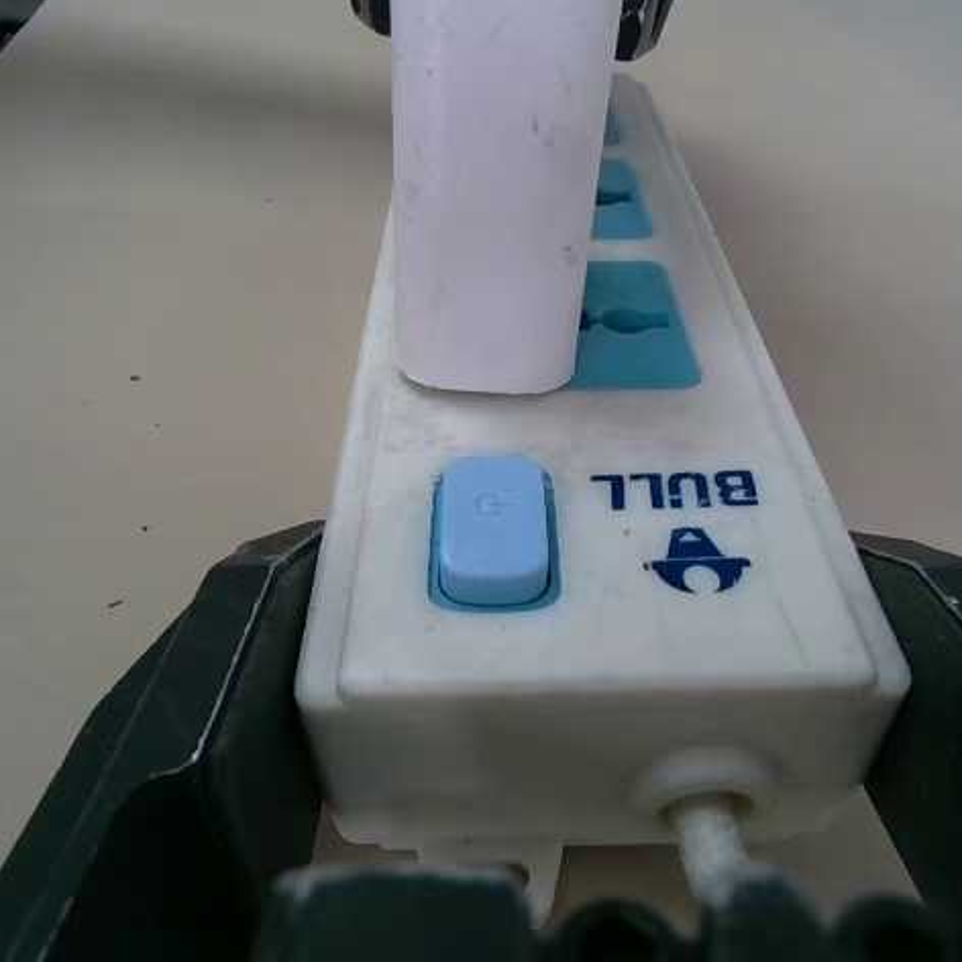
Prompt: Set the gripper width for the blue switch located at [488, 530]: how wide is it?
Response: 0.4 in

